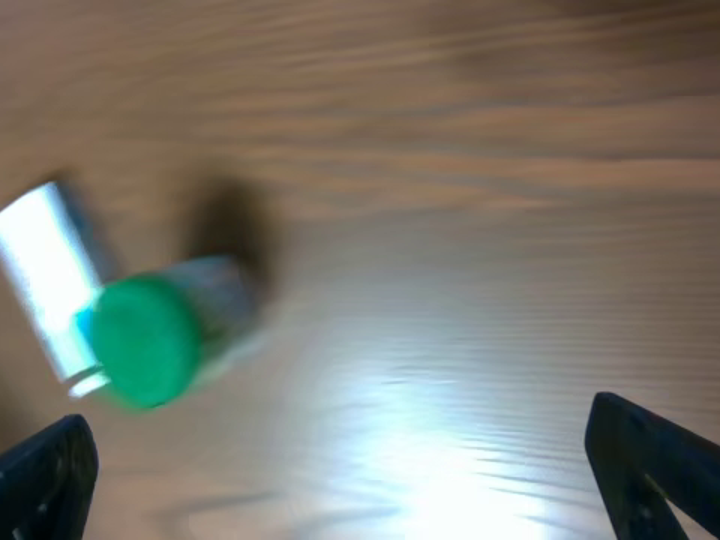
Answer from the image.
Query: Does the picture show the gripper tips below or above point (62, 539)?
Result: above
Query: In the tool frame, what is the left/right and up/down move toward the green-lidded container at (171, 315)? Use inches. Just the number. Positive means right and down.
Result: [-2.9, 1.8]
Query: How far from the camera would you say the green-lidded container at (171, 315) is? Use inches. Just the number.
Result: 9.0
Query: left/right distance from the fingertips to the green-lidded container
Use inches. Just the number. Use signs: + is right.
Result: -2.9
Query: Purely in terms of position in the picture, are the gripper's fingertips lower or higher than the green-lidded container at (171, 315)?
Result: lower
